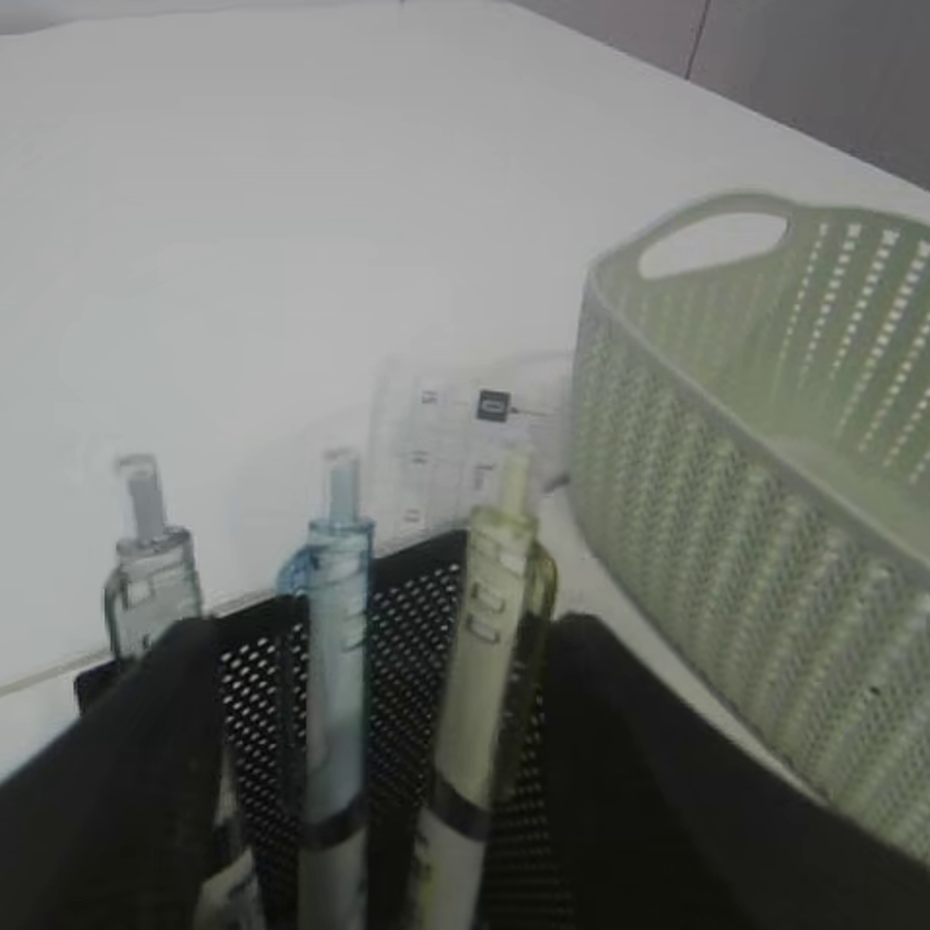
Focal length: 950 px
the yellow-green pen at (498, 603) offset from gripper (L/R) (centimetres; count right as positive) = 1.8
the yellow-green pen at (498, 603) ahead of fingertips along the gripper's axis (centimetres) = 2.7
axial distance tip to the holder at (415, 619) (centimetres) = 4.4
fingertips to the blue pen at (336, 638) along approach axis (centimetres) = 3.0
